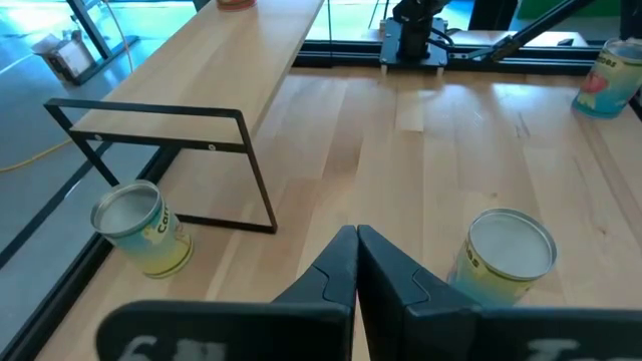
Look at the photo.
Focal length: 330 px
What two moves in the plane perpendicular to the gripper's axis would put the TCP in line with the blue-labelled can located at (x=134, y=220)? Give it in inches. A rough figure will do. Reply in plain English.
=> In the tool frame, pointing the fingers straight at the blue-labelled can located at (x=134, y=220) calls for a shift of 8 in to the left and 4 in down.
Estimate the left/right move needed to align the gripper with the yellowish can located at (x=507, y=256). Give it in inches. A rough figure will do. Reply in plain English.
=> To line the gripper up with the yellowish can located at (x=507, y=256), it needs to move 6 in to the right.
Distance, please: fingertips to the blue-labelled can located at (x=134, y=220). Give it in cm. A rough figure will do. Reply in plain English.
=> The blue-labelled can located at (x=134, y=220) is located 30 cm from the end effector's fingertips.
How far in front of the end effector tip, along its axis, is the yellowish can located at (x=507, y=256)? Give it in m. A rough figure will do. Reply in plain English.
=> Only counting the approach direction, the yellowish can located at (x=507, y=256) is forward of the fingertip plane by 0.13 m.
